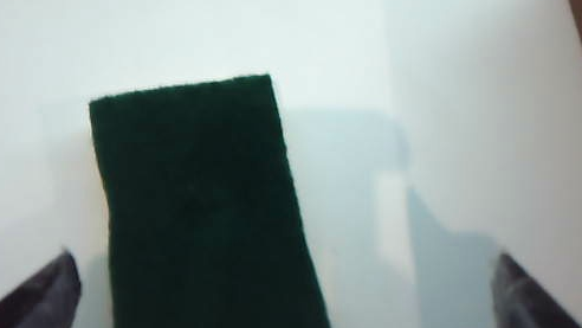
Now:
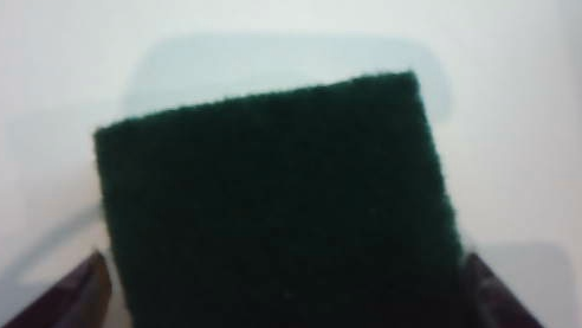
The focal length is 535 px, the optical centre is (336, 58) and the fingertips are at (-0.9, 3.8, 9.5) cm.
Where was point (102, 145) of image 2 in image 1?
[93, 109]
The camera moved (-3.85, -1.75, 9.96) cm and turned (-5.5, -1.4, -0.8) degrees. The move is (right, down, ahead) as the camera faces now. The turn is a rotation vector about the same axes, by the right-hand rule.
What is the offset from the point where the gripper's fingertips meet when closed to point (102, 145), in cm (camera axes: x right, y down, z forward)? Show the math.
In image 1: (93, 109)
Lens distortion: small
With the camera's turn undone = (93, 109) rotated by (5.5, 1.4, 0.8) degrees = (109, 54)
Shift in y = 54 - 145 = -91 px
Pixels from centre = 54 - 58 = -4 px
Depth = (focal length * move down - pixels from centre * move ahead) / shift = (535 * (-1.75) - (-4) * 9.96) / (-91) = (-936.25 - (-39.84)) / (-91) = -896.41 / (-91) = 9.9 cm
Right of the camera = (x - centre x) * depth / focal length = (102 - 336) * 9.9 / 535 = -4.3 cm
Down from the camera = (y - centre y) * depth / focal length = (145 - 58) * 9.9 / 535 = 1.6 cm
From the fingertips = (right, down, depth) - fingertips = (-4.3, 1.6, 9.9) - (-0.9, 3.8, 9.5) = (-3.4, -2.2, 0.4) cm
Would the fingertips close on that exact spot? maybe
